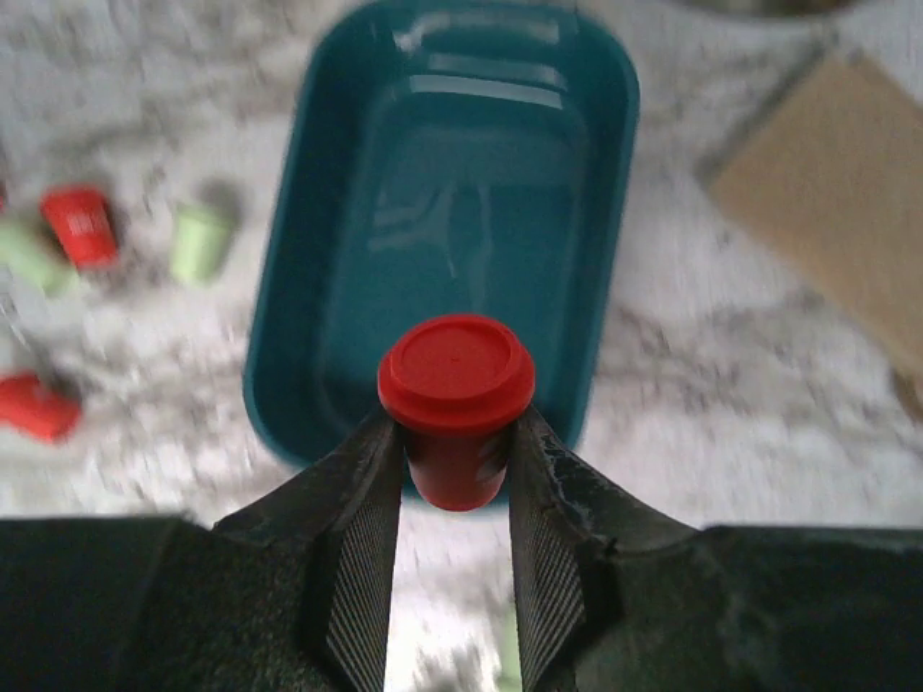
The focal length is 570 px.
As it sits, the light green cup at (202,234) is 33 mm tall.
